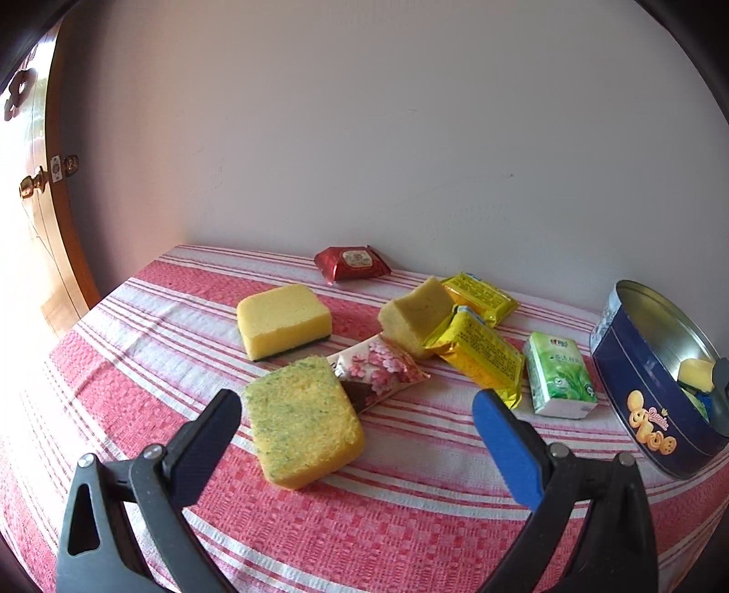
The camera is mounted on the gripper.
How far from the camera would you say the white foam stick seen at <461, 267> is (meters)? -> Not in frame.
